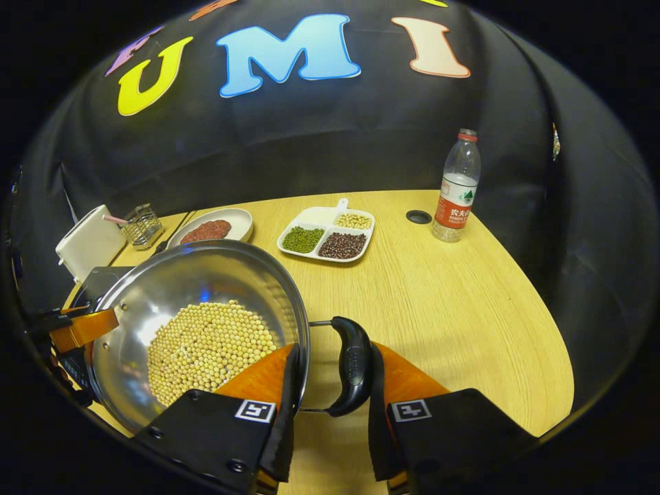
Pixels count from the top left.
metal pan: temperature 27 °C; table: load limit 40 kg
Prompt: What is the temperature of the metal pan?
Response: The metal pan's temperature is 27 °C.

Prompt: For pixel (x=231, y=270) and pixel (x=491, y=180), which is farther from the camera?
Response: pixel (x=491, y=180)

Prompt: What's the distance to pixel (x=414, y=356) from the camera position (centimeters)? Round it. Just the number.
Response: 20

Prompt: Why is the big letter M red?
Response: The big letter M is actually blue, not red.

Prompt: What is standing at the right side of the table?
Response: A clear plastic bottle

Prompt: How far off is the pot at (x=193, y=275) from whoever took this picture (centimeters)? Round it. Just the number.
Response: 23

Prompt: What is the true 3D distance from pixel (x=489, y=223) to the pot at (x=193, y=275) (centimeters)? Round it. Just the number.
Response: 79

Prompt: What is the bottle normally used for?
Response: It is normally used for holding a drink such as water.

